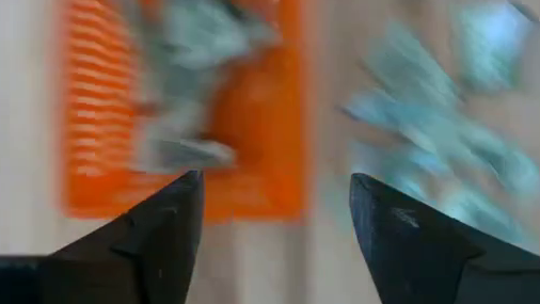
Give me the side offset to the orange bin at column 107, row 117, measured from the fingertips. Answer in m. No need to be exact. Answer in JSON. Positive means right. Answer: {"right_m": -0.09}
